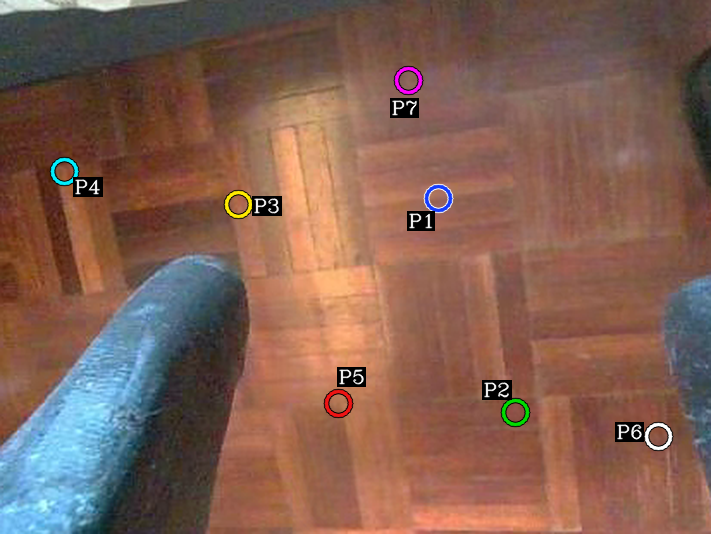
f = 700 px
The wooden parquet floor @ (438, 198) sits 62.3 centimeters from the camera.
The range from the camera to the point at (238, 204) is 68.2 centimeters.
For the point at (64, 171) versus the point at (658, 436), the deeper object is the point at (64, 171).
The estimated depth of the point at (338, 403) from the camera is 69.6 centimeters.
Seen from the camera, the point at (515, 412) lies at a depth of 64.4 centimeters.
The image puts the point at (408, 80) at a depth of 60.8 centimeters.
